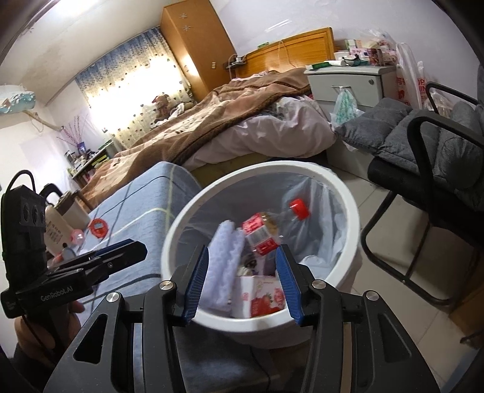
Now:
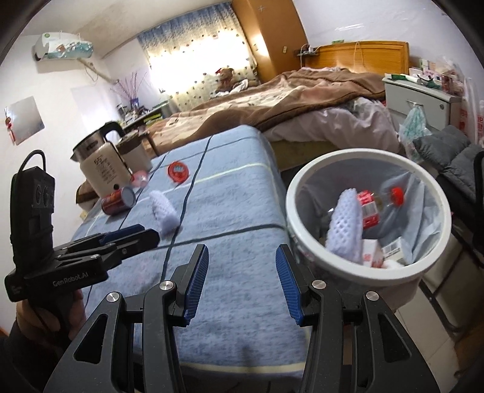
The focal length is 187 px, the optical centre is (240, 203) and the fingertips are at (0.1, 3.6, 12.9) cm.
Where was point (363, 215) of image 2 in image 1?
[251, 244]
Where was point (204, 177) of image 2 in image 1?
[117, 230]
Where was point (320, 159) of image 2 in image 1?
[205, 191]
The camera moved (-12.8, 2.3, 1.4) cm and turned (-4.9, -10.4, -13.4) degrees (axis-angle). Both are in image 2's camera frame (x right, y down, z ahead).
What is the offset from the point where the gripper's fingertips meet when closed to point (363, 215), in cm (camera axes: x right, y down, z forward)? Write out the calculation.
In image 1: (251, 244)
Lens distortion: too large to triangulate
Estimated depth ~ 23.5 cm
Right of the camera ~ 18.3 cm
Down from the camera ~ 1.8 cm
From the fingertips = (right, down, depth) - fingertips = (18.3, 1.8, 23.5) - (0.1, 3.6, 12.9) = (18.2, -1.8, 10.6) cm
Between the fingers? no
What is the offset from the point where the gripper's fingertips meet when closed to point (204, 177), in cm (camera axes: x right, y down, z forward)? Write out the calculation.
In image 1: (117, 230)
Lens distortion: too large to triangulate
Estimated depth ~ 36.0 cm
Right of the camera ~ -7.2 cm
Down from the camera ~ -5.1 cm
From the fingertips = (right, down, depth) - fingertips = (-7.2, -5.1, 36.0) - (0.1, 3.6, 12.9) = (-7.3, -8.7, 23.1) cm
Between the fingers? no
